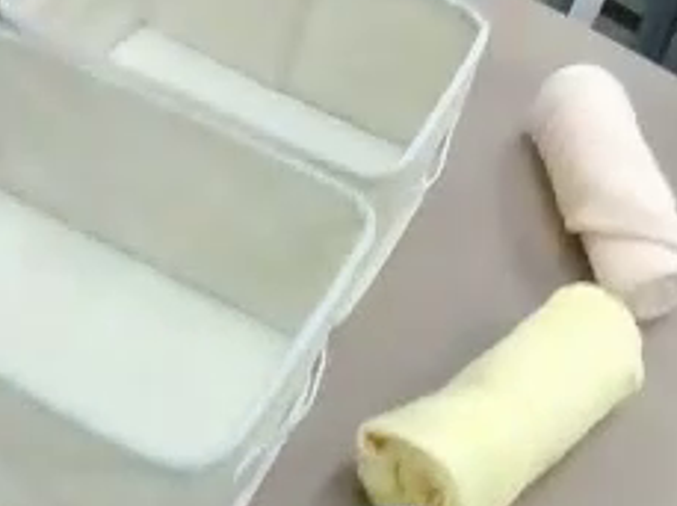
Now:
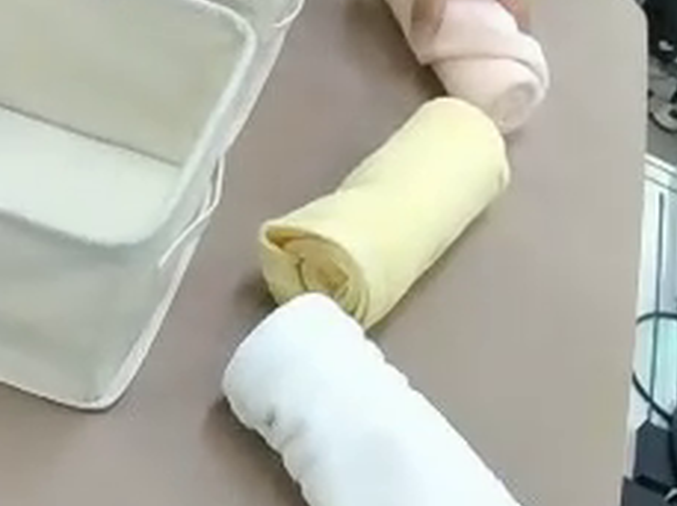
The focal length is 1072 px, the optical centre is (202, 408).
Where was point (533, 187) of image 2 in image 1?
[669, 382]
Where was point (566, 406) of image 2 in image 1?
out of view
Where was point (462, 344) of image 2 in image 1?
out of view
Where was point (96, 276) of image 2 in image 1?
[160, 491]
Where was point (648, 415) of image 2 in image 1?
out of view
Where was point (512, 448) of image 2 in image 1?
out of view
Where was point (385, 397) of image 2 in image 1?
out of view
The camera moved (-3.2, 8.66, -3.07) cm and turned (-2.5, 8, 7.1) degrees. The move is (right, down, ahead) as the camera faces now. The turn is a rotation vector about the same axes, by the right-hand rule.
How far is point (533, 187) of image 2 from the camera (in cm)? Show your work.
Same point in image 1: (669, 382)
Lens distortion: too large to triangulate
Depth ~ 81.3 cm
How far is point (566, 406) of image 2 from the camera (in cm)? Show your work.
Same point in image 1: out of view, so can't triangulate
Depth ~ 69.4 cm
